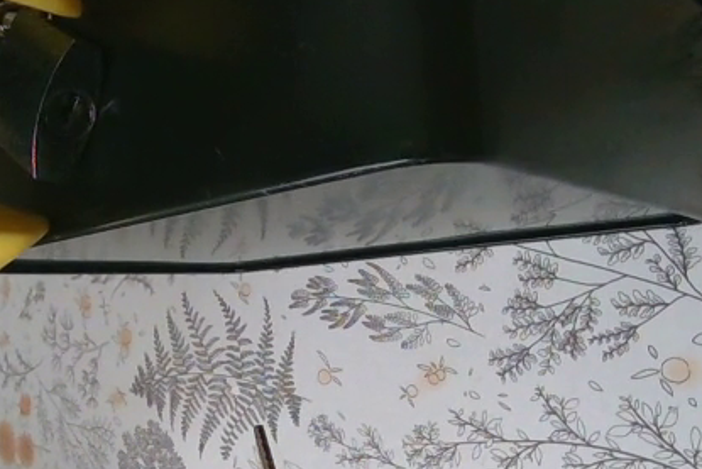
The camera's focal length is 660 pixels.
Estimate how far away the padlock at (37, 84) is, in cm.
15.0
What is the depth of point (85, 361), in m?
0.495
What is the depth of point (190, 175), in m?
0.127
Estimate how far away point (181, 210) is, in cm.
13.1
